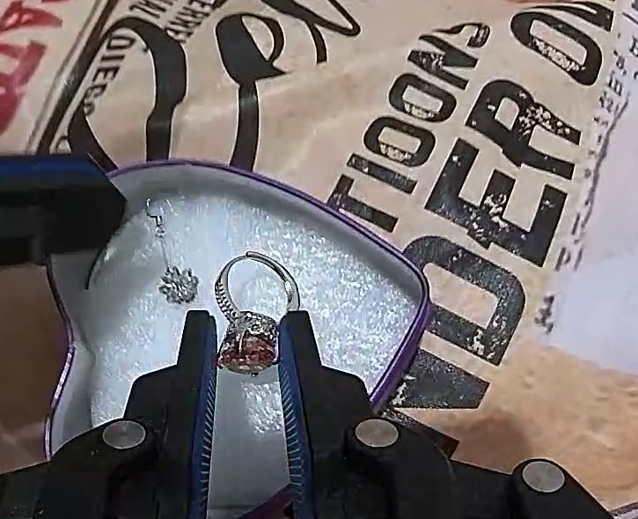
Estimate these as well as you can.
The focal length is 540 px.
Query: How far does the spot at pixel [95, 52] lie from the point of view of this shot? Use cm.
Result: 18.9 cm.
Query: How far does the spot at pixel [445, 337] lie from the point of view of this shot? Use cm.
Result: 15.5 cm.
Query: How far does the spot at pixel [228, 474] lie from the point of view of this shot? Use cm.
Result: 12.9 cm.
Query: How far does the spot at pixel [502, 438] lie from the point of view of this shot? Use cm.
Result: 13.9 cm.
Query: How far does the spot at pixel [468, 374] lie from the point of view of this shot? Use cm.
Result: 15.1 cm.
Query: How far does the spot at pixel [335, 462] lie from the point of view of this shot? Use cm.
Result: 8.1 cm.
